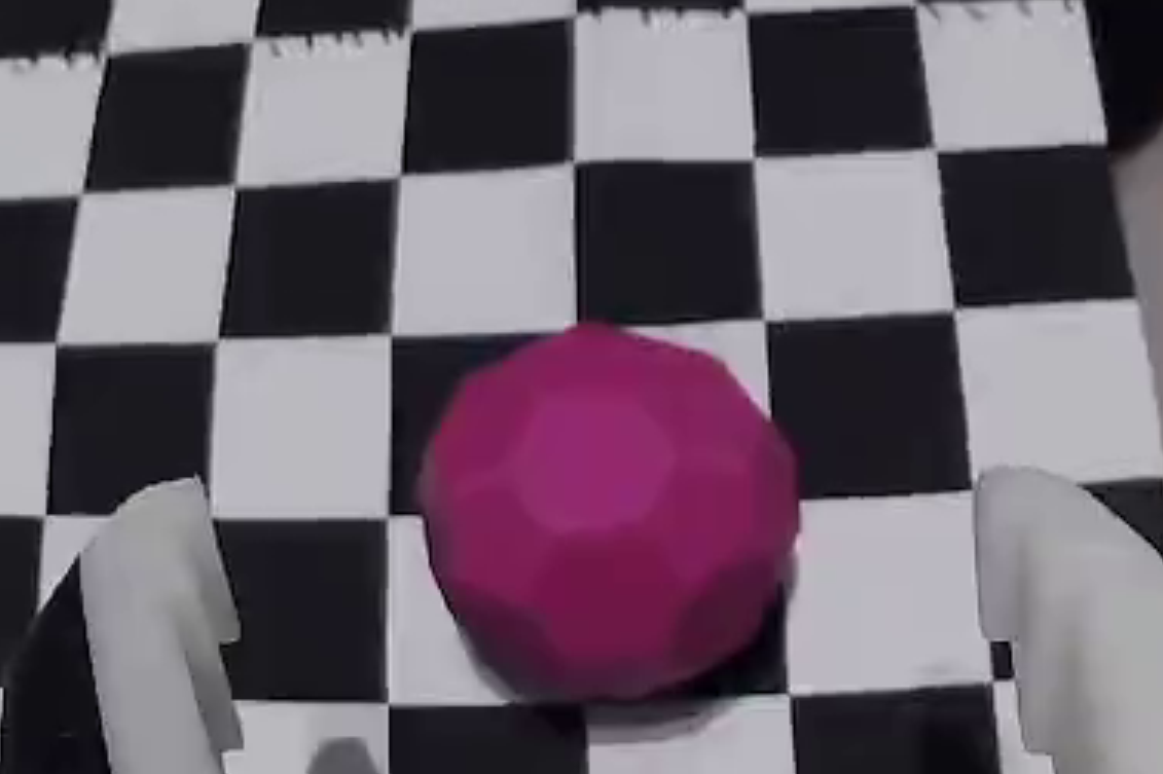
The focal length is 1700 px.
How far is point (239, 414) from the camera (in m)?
0.170
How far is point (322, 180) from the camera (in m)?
0.184
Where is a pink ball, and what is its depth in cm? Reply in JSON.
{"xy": [612, 504], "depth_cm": 13.5}
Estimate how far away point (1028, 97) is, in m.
0.193
